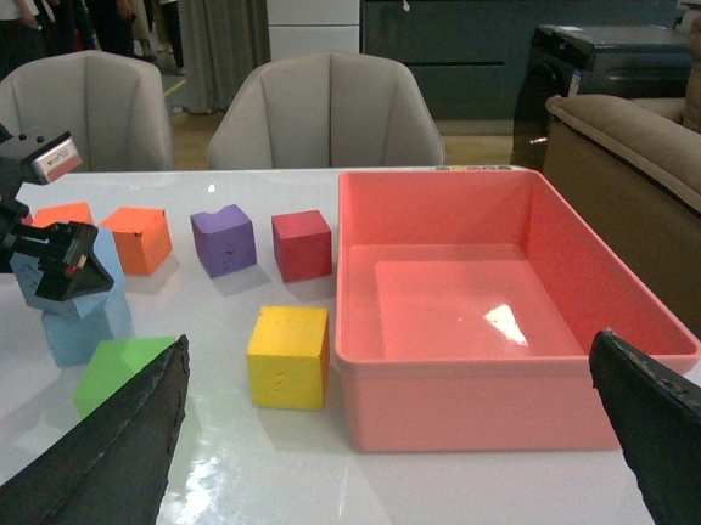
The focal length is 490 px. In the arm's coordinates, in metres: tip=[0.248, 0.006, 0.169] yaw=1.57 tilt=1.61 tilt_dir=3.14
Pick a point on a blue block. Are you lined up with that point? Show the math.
Blue block: at (74, 339)
Going straight down, the gripper lands: below the image
Gap right in the image: about -0.251 m
Gap up in the image: about 0.270 m
Image right, in the arm's axes = (cos(yaw), sin(yaw)) = (cos(1.57), sin(1.57)) = (0.001, 1.000)
Image up, in the arm's axes = (-sin(yaw), cos(yaw)) = (-1.000, 0.001)
Move = gap right * image right + gap up * image up = -0.251 * (0.001, 1.000) + 0.270 * (-1.000, 0.001) = (-0.270, -0.251) m
Target = tip + move = (0.248, 0.006) + (-0.270, -0.251) = (-0.022, -0.245) m
Distance to move = sqrt((-0.270)^2 + (-0.251)^2) = 0.369 m
Lined up (within 0.02 m)? 0.369 >= 0.02, so no
